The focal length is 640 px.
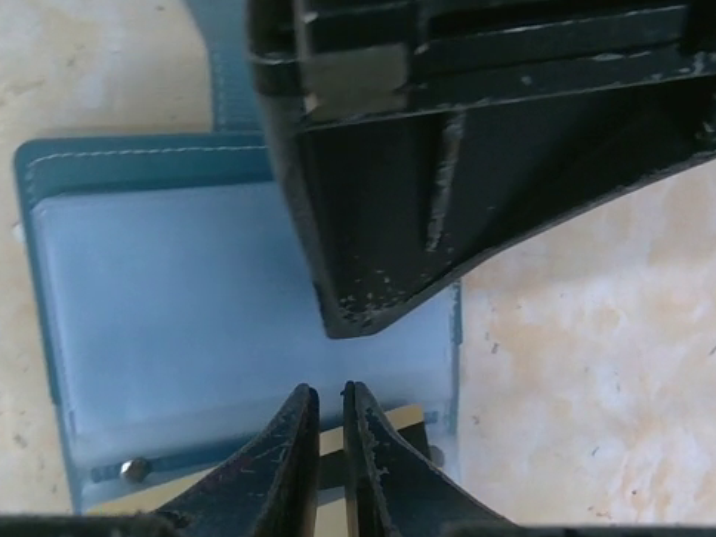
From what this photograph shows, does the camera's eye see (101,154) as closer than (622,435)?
Yes

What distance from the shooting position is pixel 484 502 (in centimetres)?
19.3

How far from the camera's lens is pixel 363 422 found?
113 millimetres

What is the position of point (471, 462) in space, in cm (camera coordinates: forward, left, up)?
(18.8, -3.4, -5.8)

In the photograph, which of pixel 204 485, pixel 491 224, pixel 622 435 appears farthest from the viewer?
pixel 622 435

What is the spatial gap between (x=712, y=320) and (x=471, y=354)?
0.290 ft

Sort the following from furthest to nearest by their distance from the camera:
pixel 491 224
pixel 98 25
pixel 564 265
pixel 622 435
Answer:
pixel 622 435
pixel 564 265
pixel 98 25
pixel 491 224

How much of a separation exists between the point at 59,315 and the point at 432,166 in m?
0.088

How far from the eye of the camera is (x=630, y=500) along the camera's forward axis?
8.40 inches

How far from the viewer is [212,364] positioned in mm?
148

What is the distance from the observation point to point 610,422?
0.666 feet

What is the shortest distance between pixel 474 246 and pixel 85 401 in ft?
0.301

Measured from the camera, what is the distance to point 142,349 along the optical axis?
142 mm

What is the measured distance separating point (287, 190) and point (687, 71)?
1.97 inches

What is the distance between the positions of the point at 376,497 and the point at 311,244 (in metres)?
0.042

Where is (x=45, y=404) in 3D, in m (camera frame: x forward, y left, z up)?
(0.146, 0.073, -0.032)

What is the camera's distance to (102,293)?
0.449ft

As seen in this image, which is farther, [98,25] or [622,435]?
[622,435]

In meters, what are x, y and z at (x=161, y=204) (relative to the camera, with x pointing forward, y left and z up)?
(0.138, 0.042, 0.014)

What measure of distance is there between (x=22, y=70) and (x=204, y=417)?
8.5 cm

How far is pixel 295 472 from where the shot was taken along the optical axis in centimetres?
9.7

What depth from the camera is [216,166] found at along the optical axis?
0.466ft

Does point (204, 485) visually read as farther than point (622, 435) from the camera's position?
No
